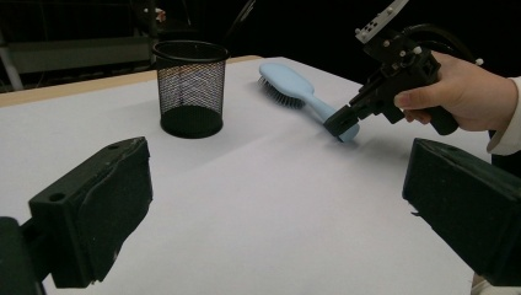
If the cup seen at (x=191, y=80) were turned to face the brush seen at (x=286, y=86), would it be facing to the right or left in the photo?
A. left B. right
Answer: B
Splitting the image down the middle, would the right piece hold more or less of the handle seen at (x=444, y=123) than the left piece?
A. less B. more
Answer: B
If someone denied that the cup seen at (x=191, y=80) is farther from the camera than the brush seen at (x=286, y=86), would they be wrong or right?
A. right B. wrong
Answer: A
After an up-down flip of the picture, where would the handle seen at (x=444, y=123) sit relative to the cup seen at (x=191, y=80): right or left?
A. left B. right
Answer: B
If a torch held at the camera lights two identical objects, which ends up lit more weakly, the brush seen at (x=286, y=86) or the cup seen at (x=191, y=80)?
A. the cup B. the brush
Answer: B
